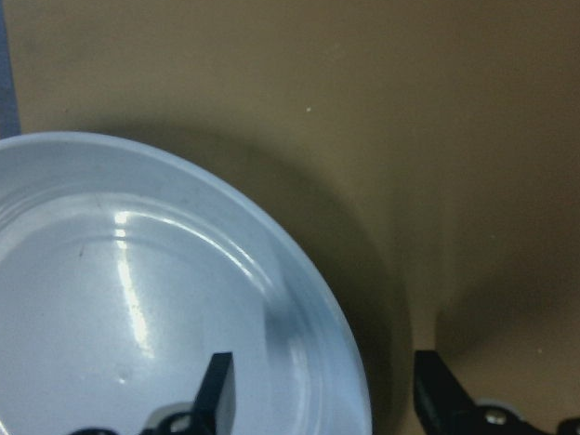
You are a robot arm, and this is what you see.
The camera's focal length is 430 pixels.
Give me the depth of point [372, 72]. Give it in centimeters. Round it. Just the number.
15
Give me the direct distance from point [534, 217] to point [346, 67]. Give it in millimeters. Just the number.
83
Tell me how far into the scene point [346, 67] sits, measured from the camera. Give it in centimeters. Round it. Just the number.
15
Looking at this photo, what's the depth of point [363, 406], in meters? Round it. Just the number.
0.15
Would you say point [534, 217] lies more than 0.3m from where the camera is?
Nope.
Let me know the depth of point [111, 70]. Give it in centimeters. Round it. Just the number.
16
